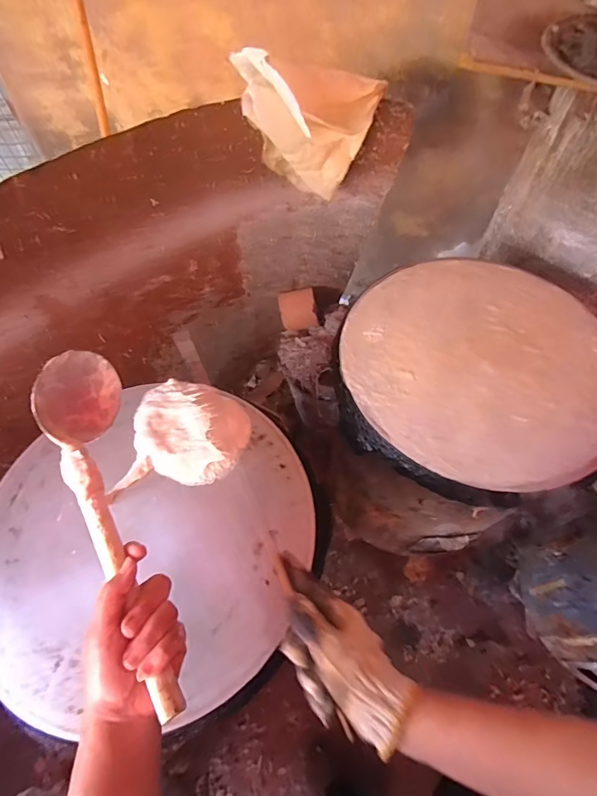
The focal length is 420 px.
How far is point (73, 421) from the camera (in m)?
0.354
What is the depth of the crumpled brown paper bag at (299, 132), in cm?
58.0
